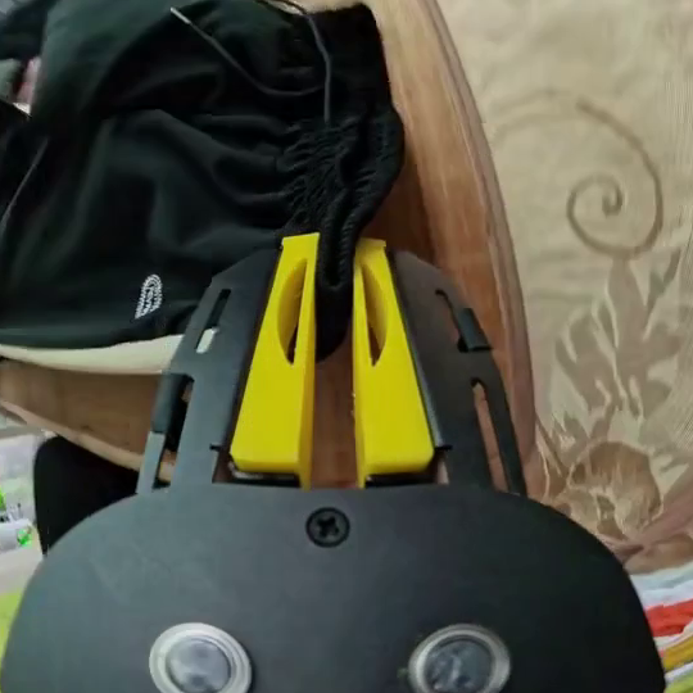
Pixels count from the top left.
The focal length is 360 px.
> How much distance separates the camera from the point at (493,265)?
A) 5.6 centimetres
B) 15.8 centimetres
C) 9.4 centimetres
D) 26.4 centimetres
D) 26.4 centimetres
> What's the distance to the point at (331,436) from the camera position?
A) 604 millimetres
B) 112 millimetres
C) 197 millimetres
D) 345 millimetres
D) 345 millimetres
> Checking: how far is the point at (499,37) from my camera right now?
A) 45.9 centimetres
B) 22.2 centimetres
B) 22.2 centimetres
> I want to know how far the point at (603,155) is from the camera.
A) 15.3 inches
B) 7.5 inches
B) 7.5 inches
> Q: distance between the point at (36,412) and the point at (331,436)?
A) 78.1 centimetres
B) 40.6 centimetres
A) 78.1 centimetres
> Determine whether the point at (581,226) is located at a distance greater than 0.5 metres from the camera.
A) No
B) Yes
A) No
